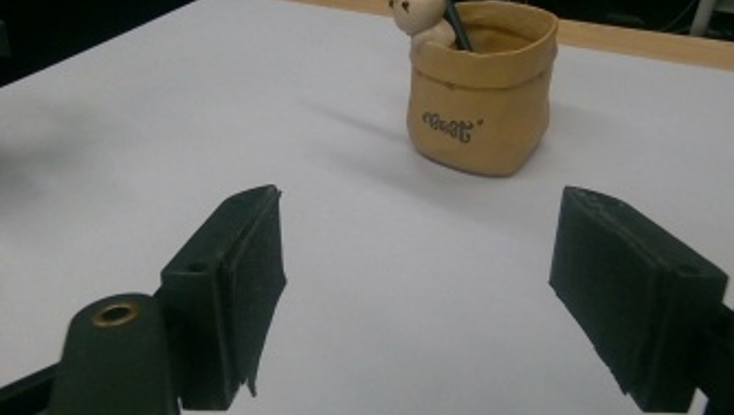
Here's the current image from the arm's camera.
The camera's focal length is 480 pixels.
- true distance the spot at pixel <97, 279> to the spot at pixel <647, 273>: 272 mm
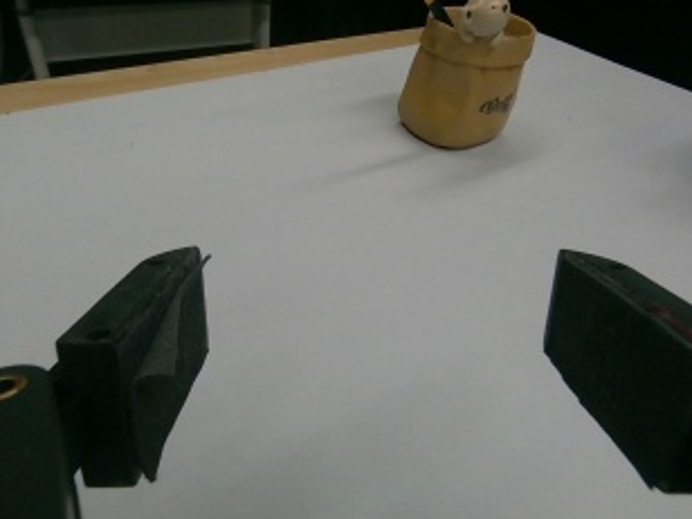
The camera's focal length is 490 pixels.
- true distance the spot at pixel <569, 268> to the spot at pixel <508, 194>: 239 mm
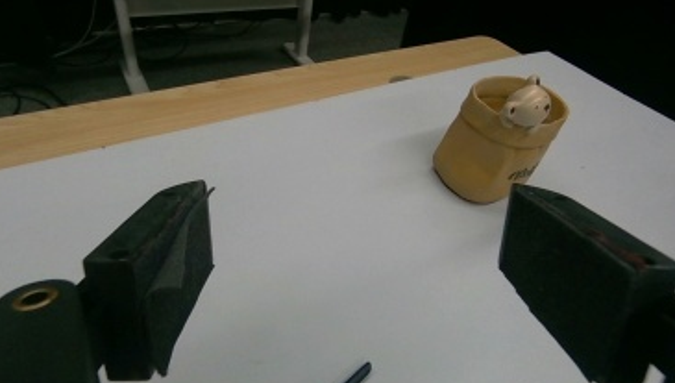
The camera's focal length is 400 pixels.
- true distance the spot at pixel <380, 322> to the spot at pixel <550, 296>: 172 mm
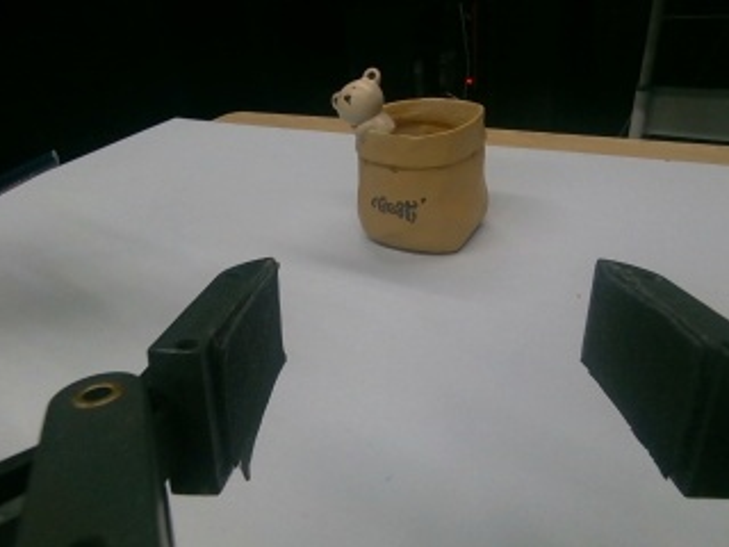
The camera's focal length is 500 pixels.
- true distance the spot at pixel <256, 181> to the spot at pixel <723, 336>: 429 mm
